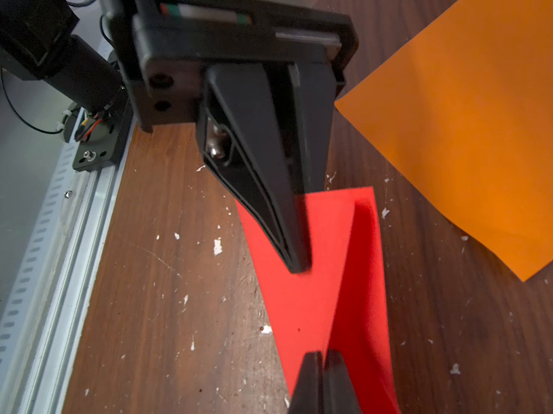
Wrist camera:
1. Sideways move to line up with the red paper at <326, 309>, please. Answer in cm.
right 0.5
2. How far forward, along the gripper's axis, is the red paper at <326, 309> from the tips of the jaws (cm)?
1.1
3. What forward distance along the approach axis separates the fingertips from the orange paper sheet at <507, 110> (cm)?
13.5
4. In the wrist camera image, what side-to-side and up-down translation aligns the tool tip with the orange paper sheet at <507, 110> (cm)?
right 14.0 and up 7.6
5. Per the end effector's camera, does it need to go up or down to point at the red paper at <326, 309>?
up
